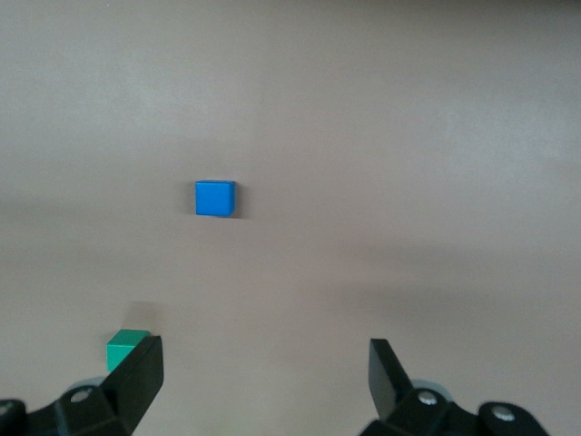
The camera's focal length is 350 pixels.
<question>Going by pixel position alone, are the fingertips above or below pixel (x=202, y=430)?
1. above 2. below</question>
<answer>1</answer>
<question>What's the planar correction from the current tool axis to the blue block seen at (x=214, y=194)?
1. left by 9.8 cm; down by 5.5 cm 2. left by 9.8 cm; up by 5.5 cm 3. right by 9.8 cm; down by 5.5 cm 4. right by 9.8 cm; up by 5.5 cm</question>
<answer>2</answer>
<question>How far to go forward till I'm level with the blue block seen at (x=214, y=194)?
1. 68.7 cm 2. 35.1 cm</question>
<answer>2</answer>
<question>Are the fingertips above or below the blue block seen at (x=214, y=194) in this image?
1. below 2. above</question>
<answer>1</answer>
